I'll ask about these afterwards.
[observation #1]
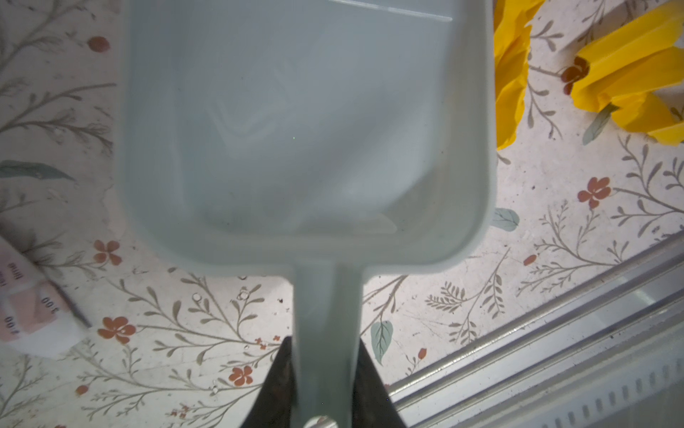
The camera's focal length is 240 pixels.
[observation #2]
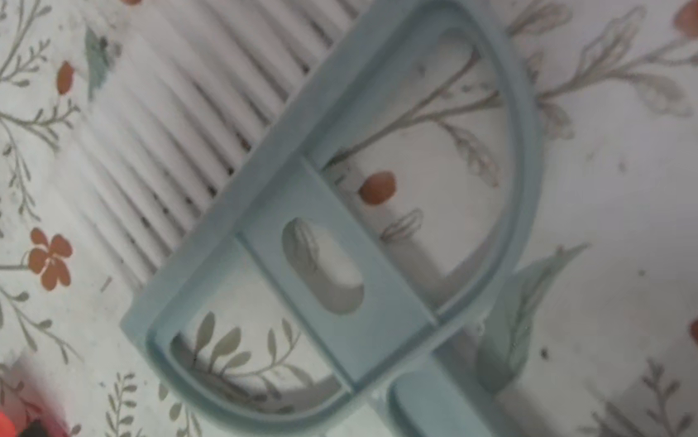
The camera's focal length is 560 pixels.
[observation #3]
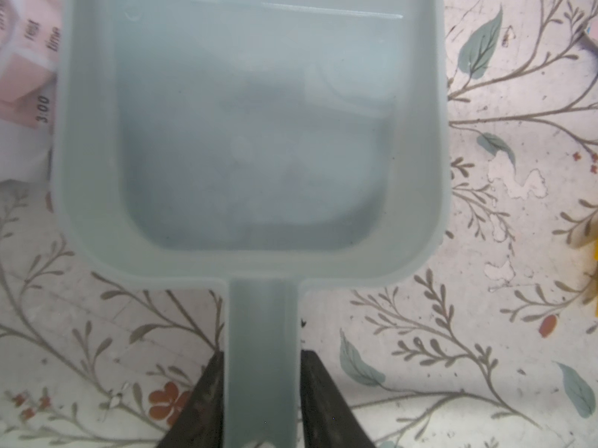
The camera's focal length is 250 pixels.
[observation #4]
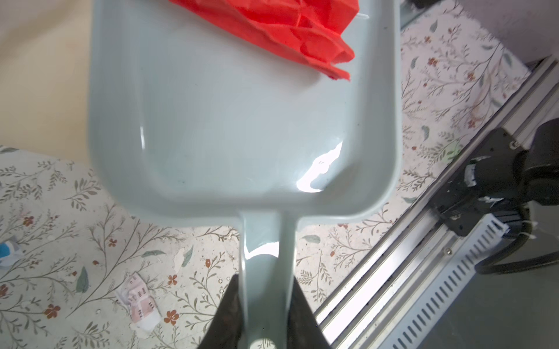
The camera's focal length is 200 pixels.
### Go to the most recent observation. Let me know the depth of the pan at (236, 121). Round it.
4 inches

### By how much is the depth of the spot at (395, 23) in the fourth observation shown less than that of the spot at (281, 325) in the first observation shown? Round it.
2 inches

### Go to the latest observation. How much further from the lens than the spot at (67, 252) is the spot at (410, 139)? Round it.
2 inches

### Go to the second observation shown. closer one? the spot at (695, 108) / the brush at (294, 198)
The spot at (695, 108)

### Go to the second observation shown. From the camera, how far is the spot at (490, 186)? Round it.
4 inches

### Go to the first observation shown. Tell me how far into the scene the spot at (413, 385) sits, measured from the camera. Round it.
7 inches

